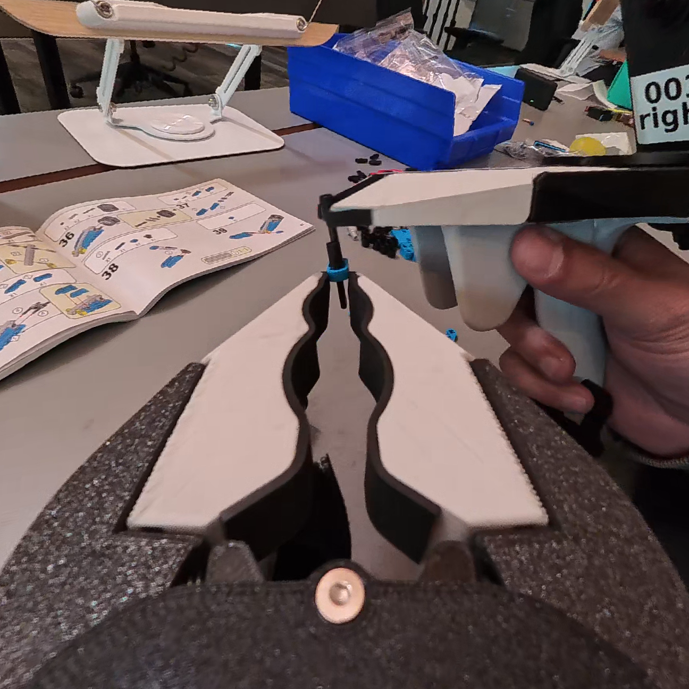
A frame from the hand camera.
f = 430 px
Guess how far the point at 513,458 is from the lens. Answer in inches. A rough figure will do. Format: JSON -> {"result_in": 3}
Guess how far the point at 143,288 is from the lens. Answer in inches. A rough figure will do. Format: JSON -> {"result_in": 11}
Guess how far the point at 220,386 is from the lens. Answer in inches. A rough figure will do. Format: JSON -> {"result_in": 3}
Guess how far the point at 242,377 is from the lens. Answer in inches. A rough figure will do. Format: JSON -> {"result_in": 4}
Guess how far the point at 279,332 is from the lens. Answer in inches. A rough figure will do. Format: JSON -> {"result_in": 4}
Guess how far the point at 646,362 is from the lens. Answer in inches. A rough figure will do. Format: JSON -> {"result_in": 7}
